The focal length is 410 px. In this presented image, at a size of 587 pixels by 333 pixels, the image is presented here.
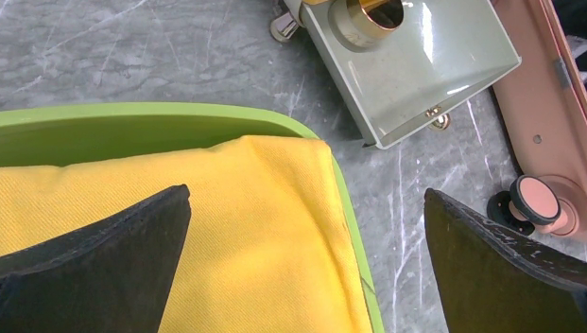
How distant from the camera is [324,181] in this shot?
0.253 m

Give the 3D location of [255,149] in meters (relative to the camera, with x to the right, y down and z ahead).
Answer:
(-0.024, -0.011, 0.268)

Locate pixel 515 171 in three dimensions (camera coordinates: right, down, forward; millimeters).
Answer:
(267, 6, 471)

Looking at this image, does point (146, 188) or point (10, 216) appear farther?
point (146, 188)

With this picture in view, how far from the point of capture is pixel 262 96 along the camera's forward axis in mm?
366

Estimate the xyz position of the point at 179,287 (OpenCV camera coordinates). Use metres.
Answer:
(-0.062, 0.066, 0.231)

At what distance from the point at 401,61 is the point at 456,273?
1.110ft

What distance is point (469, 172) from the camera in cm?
44.2

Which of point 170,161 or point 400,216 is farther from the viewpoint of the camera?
point 400,216

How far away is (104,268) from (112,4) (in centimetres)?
30.3

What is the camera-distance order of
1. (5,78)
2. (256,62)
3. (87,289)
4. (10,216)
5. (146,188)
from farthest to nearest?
(256,62)
(5,78)
(146,188)
(10,216)
(87,289)

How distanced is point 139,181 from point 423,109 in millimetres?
283

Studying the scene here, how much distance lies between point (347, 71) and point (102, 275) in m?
0.333

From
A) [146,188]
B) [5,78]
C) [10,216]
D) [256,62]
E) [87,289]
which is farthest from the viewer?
[256,62]

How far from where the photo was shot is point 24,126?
0.219 metres

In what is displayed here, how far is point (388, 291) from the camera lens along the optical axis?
0.368 m

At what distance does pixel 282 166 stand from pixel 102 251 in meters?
0.174

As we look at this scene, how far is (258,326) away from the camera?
0.780 ft

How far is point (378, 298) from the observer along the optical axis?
14.29 inches

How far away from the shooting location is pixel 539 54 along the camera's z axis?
39.9cm

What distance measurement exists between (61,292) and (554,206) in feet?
1.467

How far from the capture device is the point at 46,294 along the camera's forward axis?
0.077 meters
